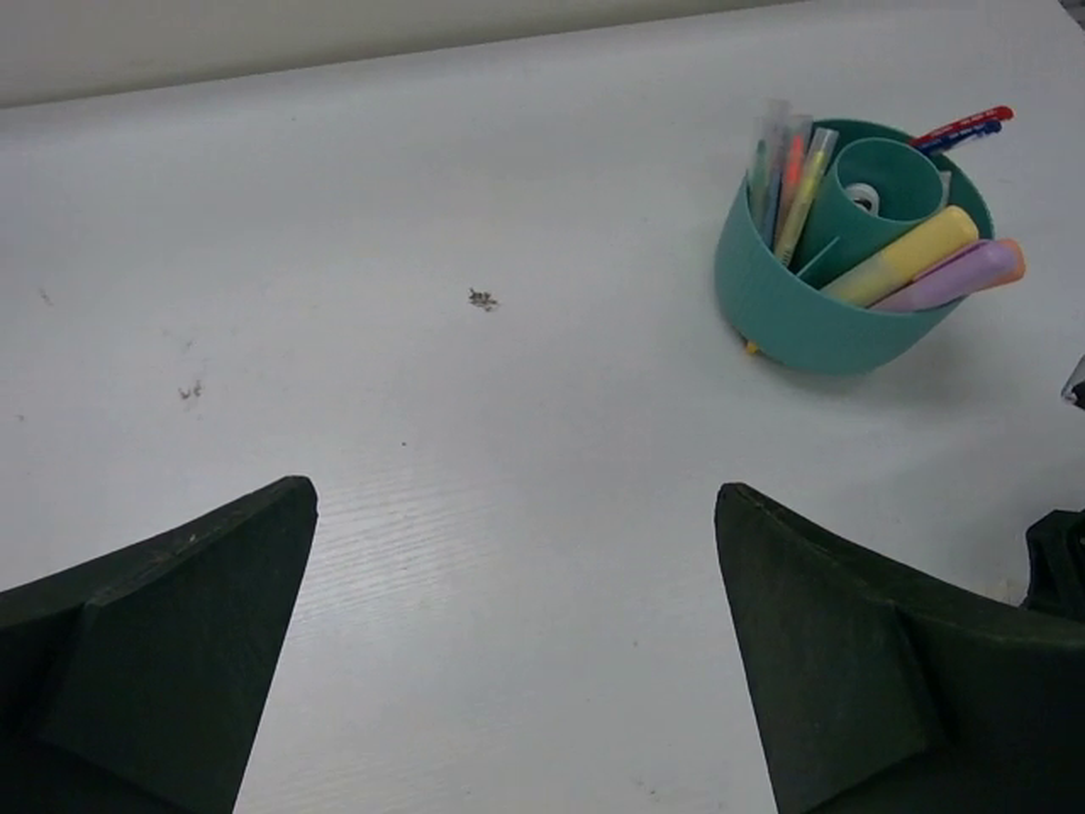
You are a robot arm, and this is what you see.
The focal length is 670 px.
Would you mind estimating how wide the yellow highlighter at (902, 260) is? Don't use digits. two centimetres
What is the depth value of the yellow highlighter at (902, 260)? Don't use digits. thirty-five centimetres
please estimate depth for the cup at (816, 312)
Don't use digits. thirty-seven centimetres
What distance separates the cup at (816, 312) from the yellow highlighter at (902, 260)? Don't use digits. five centimetres
